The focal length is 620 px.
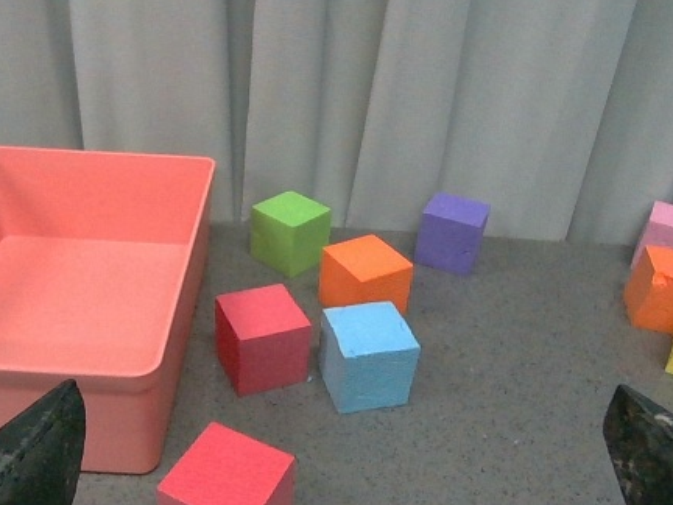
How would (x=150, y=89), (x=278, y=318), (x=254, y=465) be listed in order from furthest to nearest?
(x=150, y=89) > (x=278, y=318) > (x=254, y=465)

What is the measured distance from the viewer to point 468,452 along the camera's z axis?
467 mm

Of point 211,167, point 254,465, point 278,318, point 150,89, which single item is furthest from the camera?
point 150,89

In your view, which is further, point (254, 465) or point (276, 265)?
point (276, 265)

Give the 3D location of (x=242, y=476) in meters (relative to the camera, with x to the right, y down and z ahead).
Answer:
(-0.055, 0.130, 0.352)

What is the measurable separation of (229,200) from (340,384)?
1.105 feet

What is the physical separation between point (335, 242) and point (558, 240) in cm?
27.6

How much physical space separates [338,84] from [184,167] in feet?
0.63

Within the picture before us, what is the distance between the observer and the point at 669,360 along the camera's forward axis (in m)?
0.58

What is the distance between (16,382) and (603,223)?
682 mm

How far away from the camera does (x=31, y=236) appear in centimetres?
66.2

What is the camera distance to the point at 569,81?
0.68 metres

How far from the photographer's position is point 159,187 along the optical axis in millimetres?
645

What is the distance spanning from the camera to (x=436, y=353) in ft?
1.86

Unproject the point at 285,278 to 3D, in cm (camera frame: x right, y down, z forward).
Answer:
(-5.4, 2.7, 64.9)

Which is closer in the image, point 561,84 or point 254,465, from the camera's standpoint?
point 254,465

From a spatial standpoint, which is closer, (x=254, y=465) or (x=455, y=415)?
(x=254, y=465)

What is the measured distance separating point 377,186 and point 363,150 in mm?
49

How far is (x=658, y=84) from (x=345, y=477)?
0.54 metres

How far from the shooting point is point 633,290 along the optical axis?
66.0 centimetres

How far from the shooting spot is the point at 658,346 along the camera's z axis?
0.61 metres

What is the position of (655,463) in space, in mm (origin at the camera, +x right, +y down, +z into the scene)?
(45, 30, 90)

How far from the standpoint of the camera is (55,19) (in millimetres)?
645
